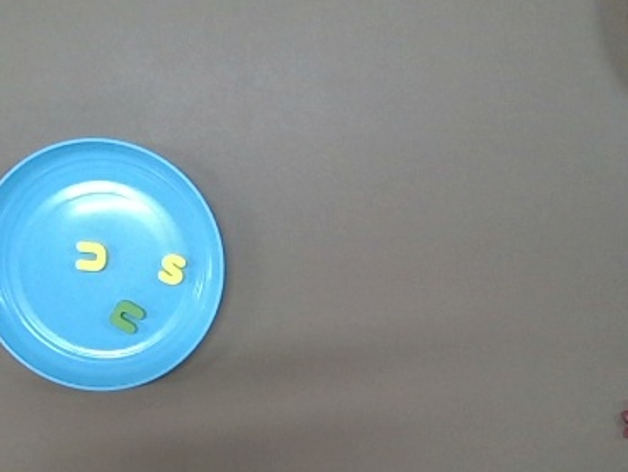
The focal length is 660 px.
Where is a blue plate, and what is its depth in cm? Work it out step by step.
Location: (97, 254)
Endpoints: (97, 140), (97, 389)
Size in the image = 389 − 140 = 249 px
Actual size ≈ 19.5 cm
Depth = focal length × actual size / size in the image = 660 × 19.5 / 249 = 51.7 cm
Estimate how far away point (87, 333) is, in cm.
53.9
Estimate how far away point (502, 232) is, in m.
0.536
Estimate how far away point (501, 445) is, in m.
0.566
